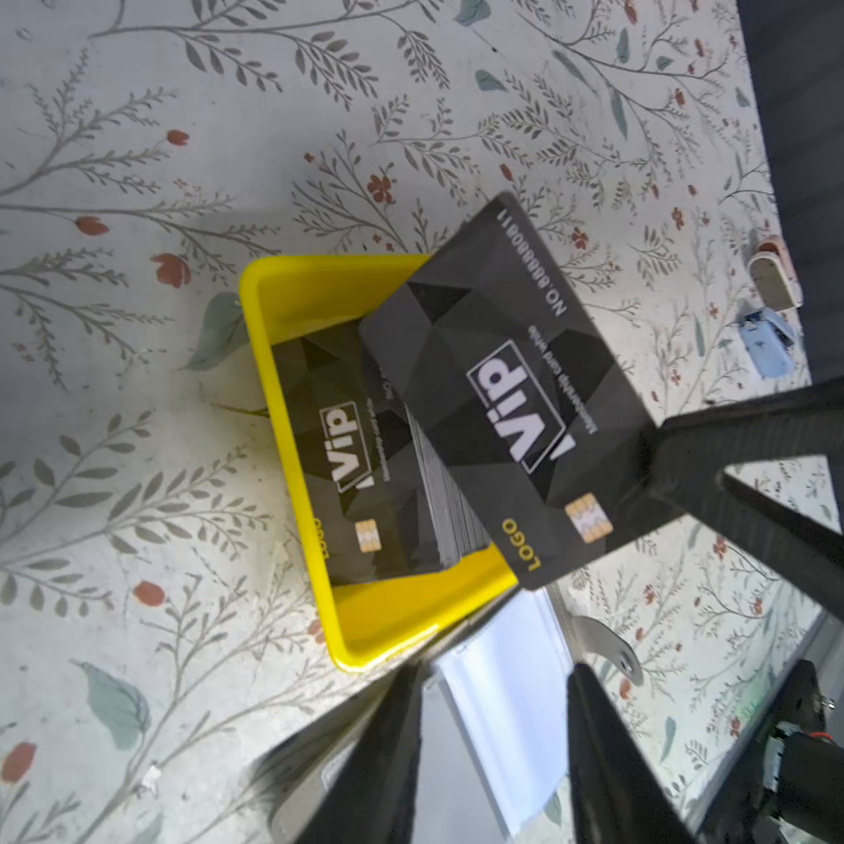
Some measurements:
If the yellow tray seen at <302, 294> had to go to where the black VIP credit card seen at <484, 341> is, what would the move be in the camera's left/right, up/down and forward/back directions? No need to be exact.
right 66 millimeters / down 24 millimeters / back 50 millimeters
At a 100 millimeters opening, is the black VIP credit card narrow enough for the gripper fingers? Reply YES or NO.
YES
